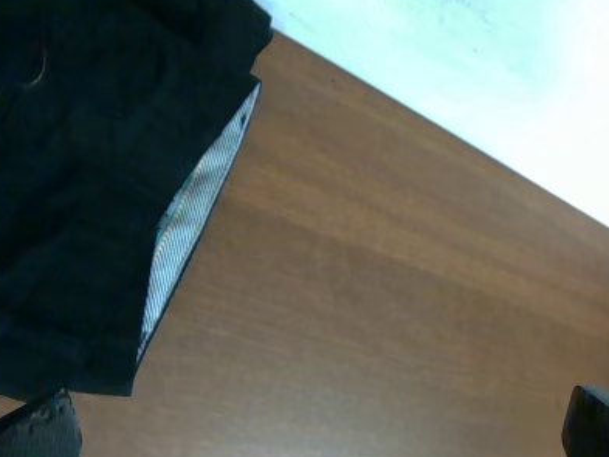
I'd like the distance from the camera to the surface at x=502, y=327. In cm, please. 54.0 centimeters
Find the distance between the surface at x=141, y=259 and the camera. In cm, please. 29.5 centimeters
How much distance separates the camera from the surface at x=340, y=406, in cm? 42.5 centimeters
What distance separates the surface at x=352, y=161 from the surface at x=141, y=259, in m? 0.224 meters
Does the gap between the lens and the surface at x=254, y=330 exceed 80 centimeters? no
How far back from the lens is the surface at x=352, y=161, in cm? 45.4 centimeters
